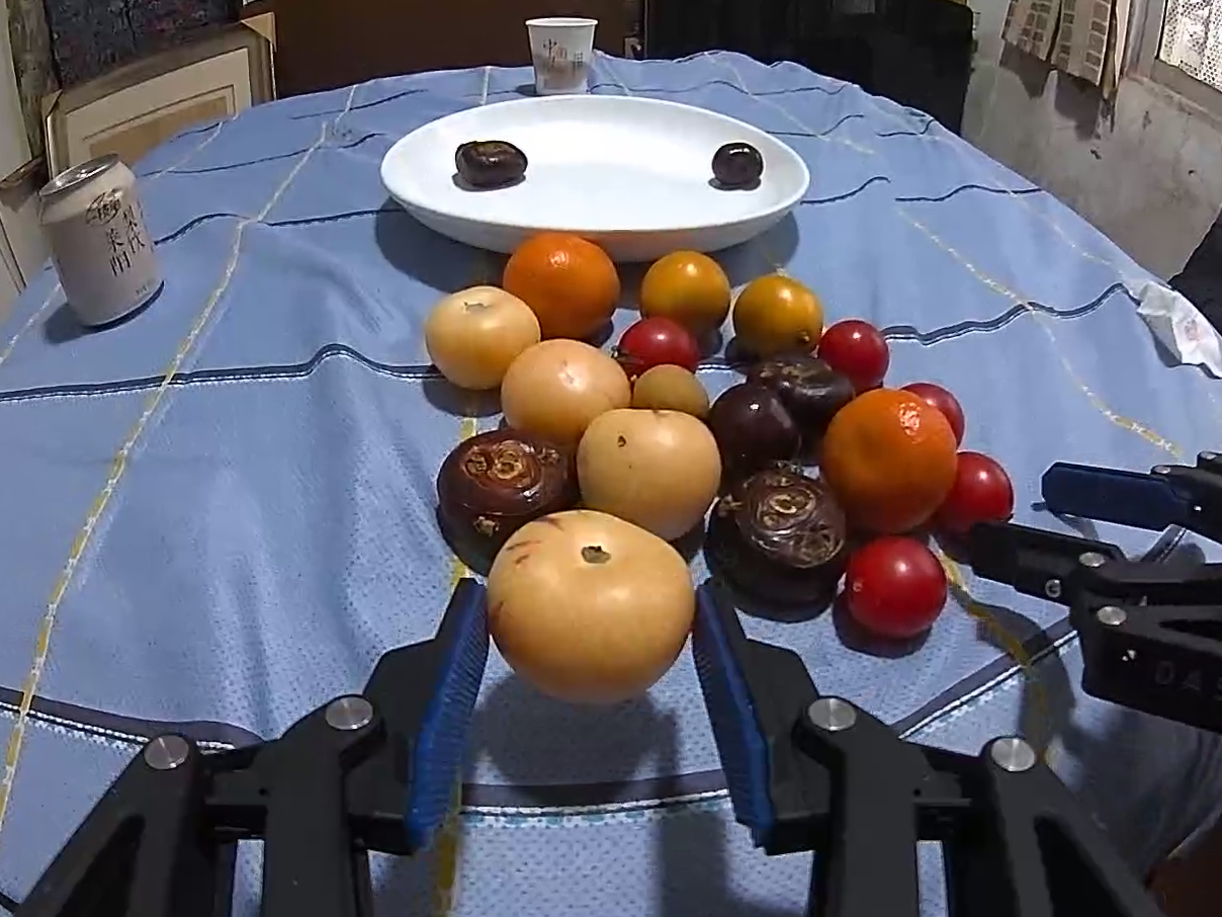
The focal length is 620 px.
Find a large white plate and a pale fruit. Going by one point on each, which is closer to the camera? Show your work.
Large white plate: at (616, 175), depth: about 38.3 cm
Pale fruit: at (588, 600), depth: about 10.9 cm
Compare the depths: 10.9 < 38.3
Closer to the camera: pale fruit
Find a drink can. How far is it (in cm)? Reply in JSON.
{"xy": [104, 262], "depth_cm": 25.5}
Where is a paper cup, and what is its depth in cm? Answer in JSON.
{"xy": [559, 44], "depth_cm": 52.7}
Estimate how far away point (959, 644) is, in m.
0.153
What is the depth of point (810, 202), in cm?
38.5
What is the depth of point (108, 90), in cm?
96.2
